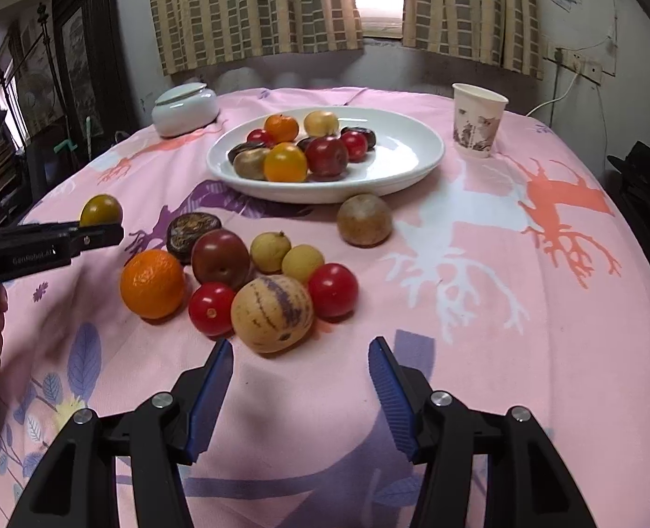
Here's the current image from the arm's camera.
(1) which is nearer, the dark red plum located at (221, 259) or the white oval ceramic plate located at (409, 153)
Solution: The dark red plum
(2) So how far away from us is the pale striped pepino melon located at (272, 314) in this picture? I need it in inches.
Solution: 4.9 inches
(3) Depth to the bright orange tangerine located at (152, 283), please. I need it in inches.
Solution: 5.8 inches
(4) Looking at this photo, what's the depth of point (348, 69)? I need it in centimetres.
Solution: 89.5 centimetres
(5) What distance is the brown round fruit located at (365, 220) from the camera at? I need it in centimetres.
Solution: 19.4 centimetres
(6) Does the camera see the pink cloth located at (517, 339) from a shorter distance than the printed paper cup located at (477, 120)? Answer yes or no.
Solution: Yes
